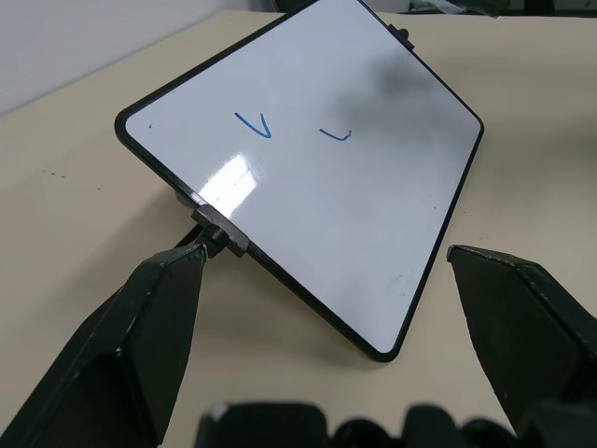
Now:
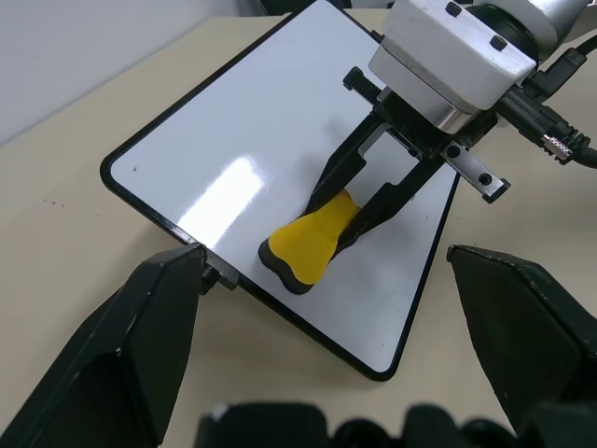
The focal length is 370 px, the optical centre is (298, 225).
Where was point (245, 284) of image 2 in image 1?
[254, 251]
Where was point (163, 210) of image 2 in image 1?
[176, 170]
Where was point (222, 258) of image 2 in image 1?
[234, 223]
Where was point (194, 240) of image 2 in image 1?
[206, 203]
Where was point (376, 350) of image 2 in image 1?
[380, 331]
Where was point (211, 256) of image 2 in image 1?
[222, 220]
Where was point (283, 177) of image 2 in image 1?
[296, 153]
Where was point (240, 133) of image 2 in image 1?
[256, 104]
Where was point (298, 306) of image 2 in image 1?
[305, 279]
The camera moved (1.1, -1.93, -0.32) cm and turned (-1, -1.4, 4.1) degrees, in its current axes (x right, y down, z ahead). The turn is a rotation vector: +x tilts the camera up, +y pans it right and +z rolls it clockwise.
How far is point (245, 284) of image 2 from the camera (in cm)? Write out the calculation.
In image 1: (254, 251)
Lens distortion: small
Corrected for the turn = (254, 251) rotated by (1, 1.4, -4.1) degrees = (265, 247)
Disparity in y = 247 − 284 = -37 px
Pixels from centre = 247 − 225 = 22 px
Depth = (focal length × move down − pixels from centre × move ahead) / disparity = (370 × (-1.93) − 22 × (-0.32)) / (-37) = (-714.1 − (-7.04)) / (-37) = -707.06 / (-37) = 19.1 cm
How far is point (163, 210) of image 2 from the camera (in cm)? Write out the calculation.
In image 1: (176, 170)
Lens distortion: small
Corrected for the turn = (176, 170) rotated by (1, 1.4, -4.1) degrees = (182, 172)
Disparity in y = 172 − 210 = -38 px
Pixels from centre = 172 − 225 = -53 px
Depth = (focal length × move down − pixels from centre × move ahead) / disparity = (370 × (-1.93) − (-53) × (-0.32)) / (-38) = (-714.1 − 16.96) / (-38) = -731.06 / (-38) = 19.2 cm
